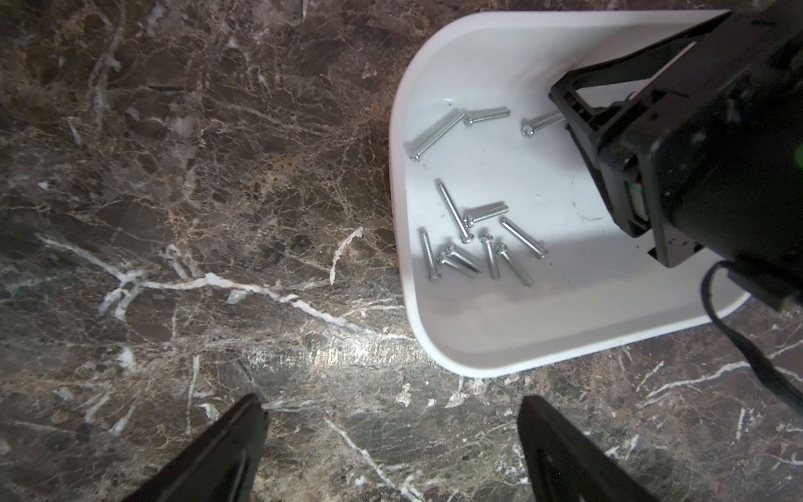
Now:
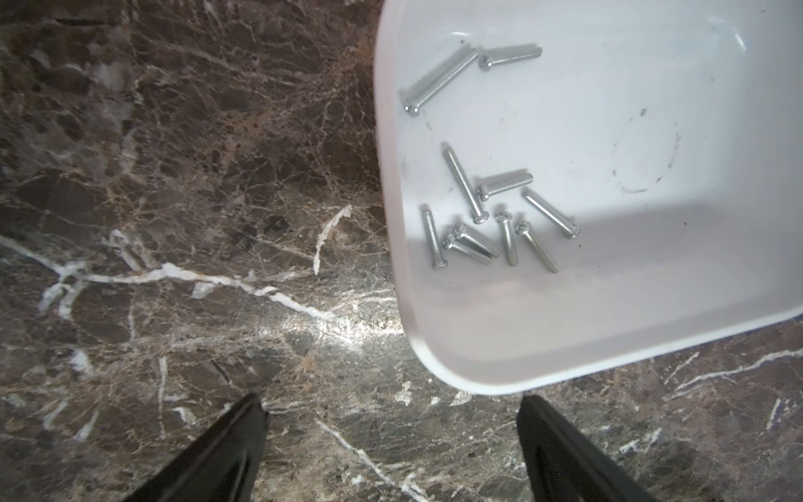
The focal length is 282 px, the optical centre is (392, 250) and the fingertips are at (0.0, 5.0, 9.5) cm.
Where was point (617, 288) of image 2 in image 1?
[582, 300]
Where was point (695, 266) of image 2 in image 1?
[647, 281]
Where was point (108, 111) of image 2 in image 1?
[178, 152]
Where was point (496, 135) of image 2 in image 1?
[478, 174]
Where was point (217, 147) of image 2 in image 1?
[258, 180]
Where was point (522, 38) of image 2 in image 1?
[495, 103]
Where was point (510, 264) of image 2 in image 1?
[493, 278]
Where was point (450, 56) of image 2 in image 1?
[444, 116]
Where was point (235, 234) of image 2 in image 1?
[267, 250]
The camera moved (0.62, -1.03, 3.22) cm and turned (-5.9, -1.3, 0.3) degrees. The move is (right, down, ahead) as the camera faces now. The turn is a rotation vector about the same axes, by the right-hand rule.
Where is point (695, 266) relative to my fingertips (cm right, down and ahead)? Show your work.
Same point in image 1: (647, 281)
Lens distortion: small
Without the rotation = (647, 281) rotated by (5.9, 1.3, -0.3) degrees = (657, 251)
Disparity in x = 657 - 695 = -38 px
Pixels from centre = 657 - 392 = 265 px
Depth = (focal length * move right - pixels from centre * move ahead) / disparity = (282 * 0.62 - 265 * 3.22) / (-38) = (174.84 - 853.3) / (-38) = -678.46 / (-38) = 17.9 cm
Right of the camera = (x - centre x) * depth / focal length = (695 - 392) * 17.9 / 282 = 19.2 cm
Down from the camera = (y - centre y) * depth / focal length = (266 - 250) * 17.9 / 282 = 1.0 cm
Offset = (right, down, depth) - fingertips = (19.2, 1.0, 17.9) - (0.0, 5.0, 9.5) = (19.2, -4.0, 8.4) cm
Between the fingers? no
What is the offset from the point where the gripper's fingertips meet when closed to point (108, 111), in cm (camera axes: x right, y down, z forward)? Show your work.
Same point in image 1: (178, 152)
Lens distortion: small
Without the rotation = (178, 152) rotated by (5.9, 1.3, -0.3) degrees = (179, 121)
Disparity in x = 179 - 108 = 71 px
Pixels from centre = 179 - 392 = -213 px
Depth = (focal length * move right - pixels from centre * move ahead) / disparity = (282 * 0.62 - (-213) * 3.22) / 71 = (174.84 - (-685.86)) / 71 = 860.7 / 71 = 12.1 cm
Right of the camera ≈ -12.2 cm
Down from the camera ≈ -5.6 cm
Offset = (right, down, depth) - fingertips = (-12.2, -5.6, 12.1) - (0.0, 5.0, 9.5) = (-12.2, -10.6, 2.6) cm
Between the fingers? no
